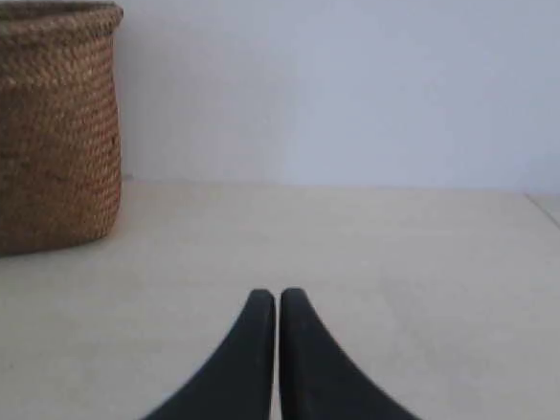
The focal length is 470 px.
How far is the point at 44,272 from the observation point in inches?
19.28

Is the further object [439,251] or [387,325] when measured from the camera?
[439,251]

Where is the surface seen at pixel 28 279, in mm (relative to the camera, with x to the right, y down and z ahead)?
(-250, 69, 477)

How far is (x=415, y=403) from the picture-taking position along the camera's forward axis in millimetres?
359

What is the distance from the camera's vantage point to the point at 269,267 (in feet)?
1.67

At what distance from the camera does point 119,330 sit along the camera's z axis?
41.8cm

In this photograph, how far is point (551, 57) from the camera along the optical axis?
600 mm

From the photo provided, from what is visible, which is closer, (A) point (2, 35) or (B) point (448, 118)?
(A) point (2, 35)

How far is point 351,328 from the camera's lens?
1.406ft

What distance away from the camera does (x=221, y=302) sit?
1.493ft

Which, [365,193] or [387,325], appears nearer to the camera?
[387,325]

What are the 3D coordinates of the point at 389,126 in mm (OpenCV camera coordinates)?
(151, -115, 649)

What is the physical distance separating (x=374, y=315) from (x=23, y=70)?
0.39m

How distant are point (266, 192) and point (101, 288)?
0.28 m

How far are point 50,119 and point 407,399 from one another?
399mm

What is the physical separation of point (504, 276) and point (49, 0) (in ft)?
2.03

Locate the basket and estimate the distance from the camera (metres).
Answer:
(45,129), 0.454 metres

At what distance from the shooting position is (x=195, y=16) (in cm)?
57.4
